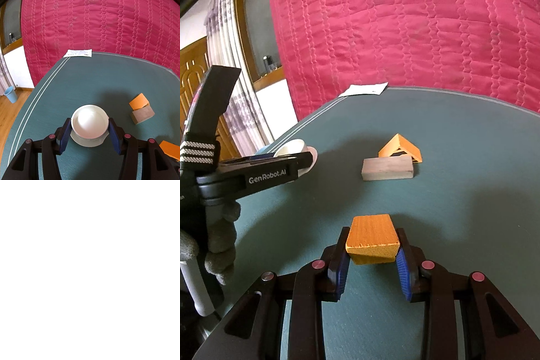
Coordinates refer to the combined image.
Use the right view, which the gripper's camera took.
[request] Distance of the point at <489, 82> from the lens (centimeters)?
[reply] 35.4 cm
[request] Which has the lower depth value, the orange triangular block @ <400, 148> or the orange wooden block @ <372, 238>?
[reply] the orange wooden block
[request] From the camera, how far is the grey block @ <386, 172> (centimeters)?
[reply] 18.9 cm
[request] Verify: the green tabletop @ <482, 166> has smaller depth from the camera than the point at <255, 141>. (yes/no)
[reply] yes
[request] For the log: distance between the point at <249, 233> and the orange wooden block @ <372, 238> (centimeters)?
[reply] 17.8 cm
